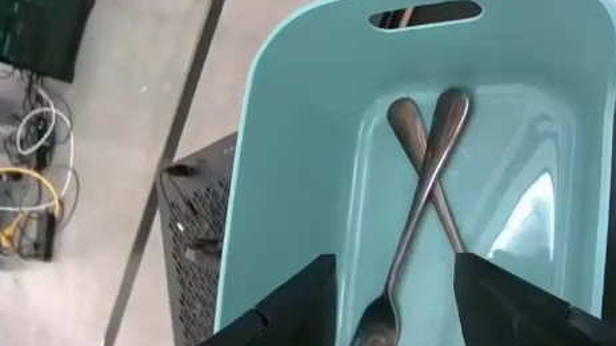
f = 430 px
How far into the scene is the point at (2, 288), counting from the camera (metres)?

roughly 2.424 m

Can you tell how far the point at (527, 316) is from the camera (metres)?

roughly 0.066 m

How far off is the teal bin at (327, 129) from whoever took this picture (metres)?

roughly 0.225 m

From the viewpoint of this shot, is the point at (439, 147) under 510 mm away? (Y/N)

Y

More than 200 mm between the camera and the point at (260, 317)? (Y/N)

N

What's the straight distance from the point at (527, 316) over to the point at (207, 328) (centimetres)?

roughly 67.8 cm

